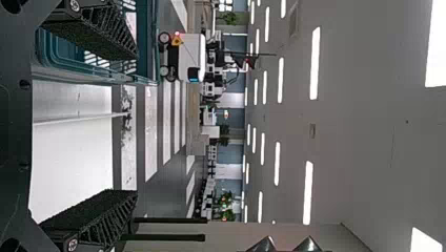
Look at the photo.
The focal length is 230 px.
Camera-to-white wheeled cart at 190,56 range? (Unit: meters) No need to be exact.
3.6

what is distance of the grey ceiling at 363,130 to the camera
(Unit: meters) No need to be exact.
2.7

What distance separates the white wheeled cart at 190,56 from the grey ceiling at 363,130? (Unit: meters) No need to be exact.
2.6

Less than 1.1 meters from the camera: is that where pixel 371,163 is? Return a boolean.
False

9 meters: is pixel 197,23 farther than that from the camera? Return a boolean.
False

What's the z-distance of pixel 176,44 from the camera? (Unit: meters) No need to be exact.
3.5

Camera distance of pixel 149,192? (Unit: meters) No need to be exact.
3.3

